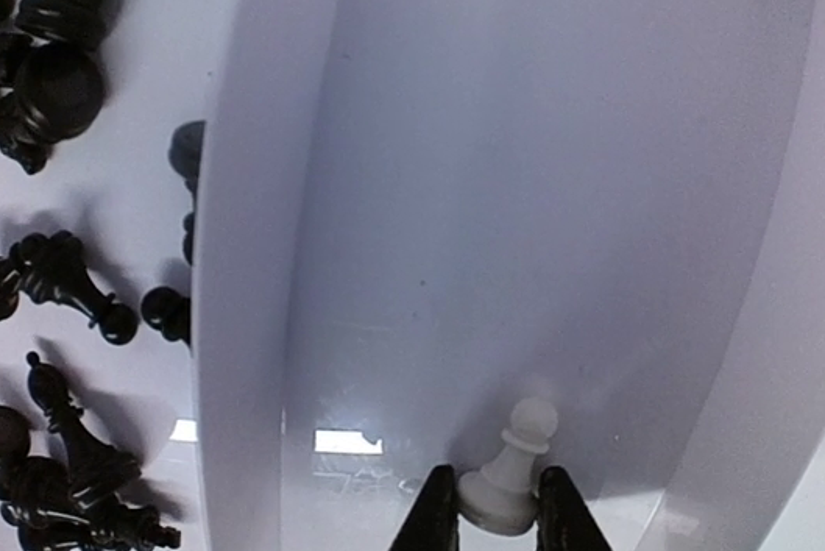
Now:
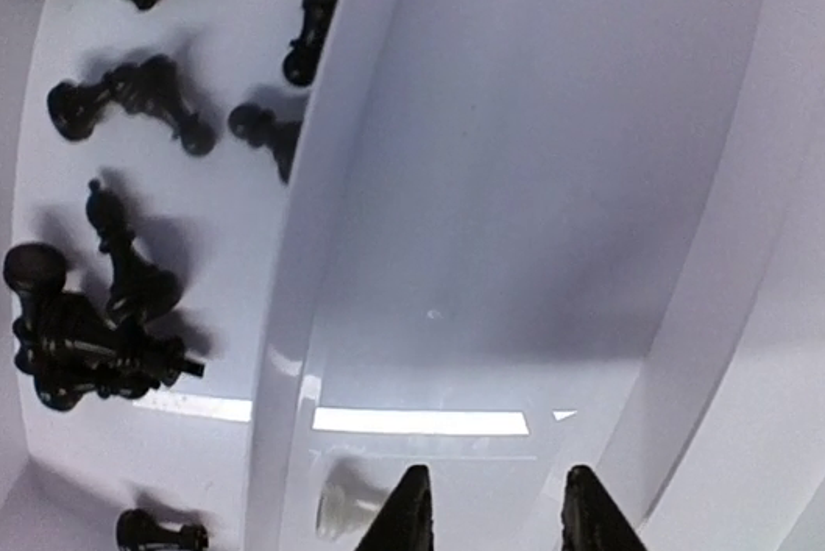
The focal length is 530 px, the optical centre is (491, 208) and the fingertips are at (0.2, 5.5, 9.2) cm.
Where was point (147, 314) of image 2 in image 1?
[111, 493]
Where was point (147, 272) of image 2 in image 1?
[105, 457]
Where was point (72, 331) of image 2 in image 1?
[44, 499]
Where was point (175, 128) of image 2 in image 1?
[90, 316]
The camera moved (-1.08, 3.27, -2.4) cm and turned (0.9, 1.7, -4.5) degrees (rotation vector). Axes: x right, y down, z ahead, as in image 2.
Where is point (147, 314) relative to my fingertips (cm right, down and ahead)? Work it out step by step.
Match in image 1: (111, 493)
Lens distortion: too large to triangulate
Depth ≈ 10.5 cm
Right of the camera ≈ -8.1 cm
Down from the camera ≈ 2.5 cm
From the fingertips = (right, down, depth) − fingertips = (-8.1, 2.5, 10.5) − (0.2, 5.5, 9.2) = (-8.3, -3.0, 1.3) cm
Is that point where the fingertips would close? no
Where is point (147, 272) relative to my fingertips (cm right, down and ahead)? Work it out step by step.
Match in image 1: (105, 457)
Lens distortion: too large to triangulate
Depth ≈ 10.4 cm
Right of the camera ≈ -7.9 cm
Down from the camera ≈ 1.5 cm
From the fingertips = (right, down, depth) − fingertips = (-7.9, 1.5, 10.4) − (0.2, 5.5, 9.2) = (-8.1, -4.0, 1.2) cm
Is that point where the fingertips would close? no
